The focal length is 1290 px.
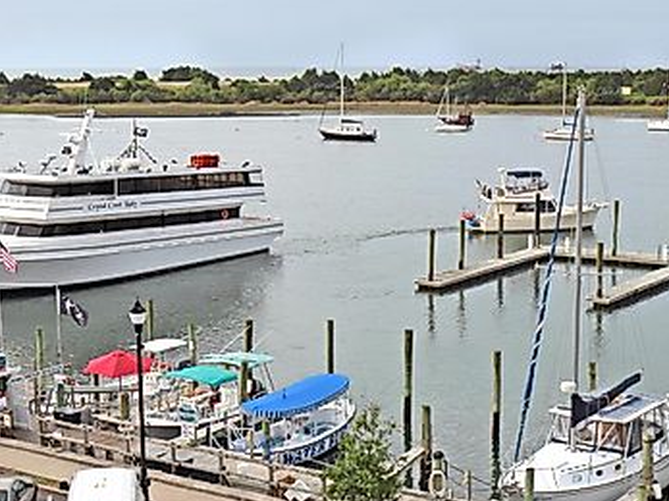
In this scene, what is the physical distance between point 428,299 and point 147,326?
1593 cm

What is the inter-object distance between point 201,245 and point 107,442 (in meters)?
41.3

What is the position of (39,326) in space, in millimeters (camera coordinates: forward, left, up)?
(56096, 12606, -3261)

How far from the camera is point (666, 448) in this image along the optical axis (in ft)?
105

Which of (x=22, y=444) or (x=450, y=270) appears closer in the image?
(x=22, y=444)

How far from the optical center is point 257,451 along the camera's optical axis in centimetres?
3192

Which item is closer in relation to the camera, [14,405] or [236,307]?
[14,405]

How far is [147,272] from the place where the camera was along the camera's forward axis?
6633 cm

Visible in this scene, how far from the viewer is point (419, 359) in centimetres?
4920

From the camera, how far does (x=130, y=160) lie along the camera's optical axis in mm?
65707

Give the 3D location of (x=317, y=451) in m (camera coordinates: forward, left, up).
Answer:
(33.75, 0.44, -5.26)

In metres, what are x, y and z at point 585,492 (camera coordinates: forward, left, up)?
(29.69, -5.82, -5.62)

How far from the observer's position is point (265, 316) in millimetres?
58129

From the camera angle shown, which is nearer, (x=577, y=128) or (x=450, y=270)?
(x=577, y=128)

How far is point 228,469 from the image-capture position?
27.5m

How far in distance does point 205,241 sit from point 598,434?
136 ft

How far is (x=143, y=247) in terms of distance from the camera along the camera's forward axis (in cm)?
6569

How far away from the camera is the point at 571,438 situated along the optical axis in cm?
3110

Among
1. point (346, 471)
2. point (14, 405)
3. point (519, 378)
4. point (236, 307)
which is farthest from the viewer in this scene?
point (236, 307)

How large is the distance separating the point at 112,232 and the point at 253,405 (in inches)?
1317

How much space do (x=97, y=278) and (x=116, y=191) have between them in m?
4.44

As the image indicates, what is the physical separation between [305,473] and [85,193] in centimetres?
3850

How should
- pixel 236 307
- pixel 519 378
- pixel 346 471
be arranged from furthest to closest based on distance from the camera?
pixel 236 307 > pixel 519 378 > pixel 346 471
